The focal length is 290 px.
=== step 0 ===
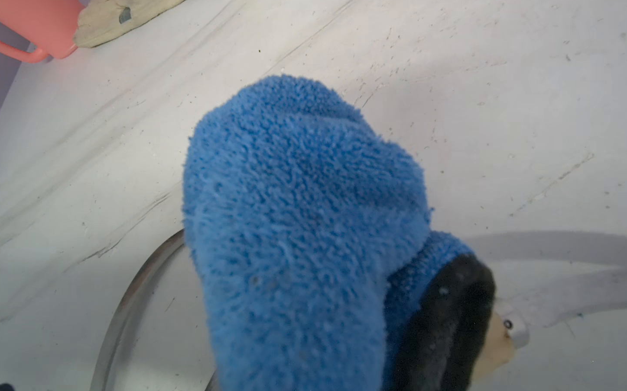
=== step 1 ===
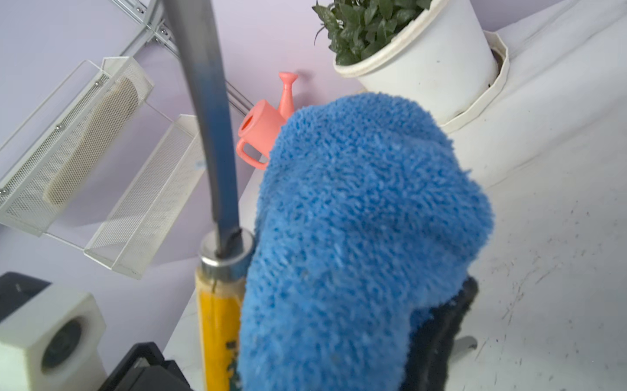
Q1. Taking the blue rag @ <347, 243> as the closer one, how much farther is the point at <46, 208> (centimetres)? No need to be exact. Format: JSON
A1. {"result_cm": 41}

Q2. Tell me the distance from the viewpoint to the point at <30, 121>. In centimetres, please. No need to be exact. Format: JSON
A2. {"result_cm": 54}

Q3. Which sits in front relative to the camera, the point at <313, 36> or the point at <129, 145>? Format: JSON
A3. {"result": "point at <313, 36>"}

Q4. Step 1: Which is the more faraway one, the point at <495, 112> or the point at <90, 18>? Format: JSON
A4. {"result": "point at <90, 18>"}

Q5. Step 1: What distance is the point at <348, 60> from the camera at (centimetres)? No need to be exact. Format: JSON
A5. {"result_cm": 33}

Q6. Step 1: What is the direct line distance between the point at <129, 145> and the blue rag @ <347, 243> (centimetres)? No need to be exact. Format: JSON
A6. {"result_cm": 73}

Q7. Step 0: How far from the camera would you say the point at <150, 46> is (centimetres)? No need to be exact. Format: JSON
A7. {"result_cm": 37}

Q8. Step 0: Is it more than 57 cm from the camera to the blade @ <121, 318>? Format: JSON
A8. {"result": false}

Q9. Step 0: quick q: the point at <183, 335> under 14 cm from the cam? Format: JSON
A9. {"result": false}

